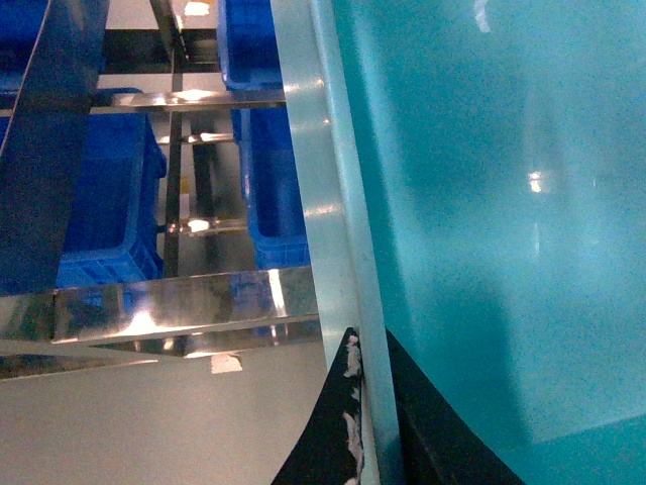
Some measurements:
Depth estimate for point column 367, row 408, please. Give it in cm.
Estimated at 8.0 centimetres.
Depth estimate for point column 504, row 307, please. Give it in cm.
Estimated at 17.8 centimetres.
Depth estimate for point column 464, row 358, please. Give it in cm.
Estimated at 17.0 centimetres.
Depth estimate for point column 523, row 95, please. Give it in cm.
Estimated at 19.2 centimetres.
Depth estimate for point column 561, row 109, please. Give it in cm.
Estimated at 19.6 centimetres.
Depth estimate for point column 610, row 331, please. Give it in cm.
Estimated at 18.5 centimetres.
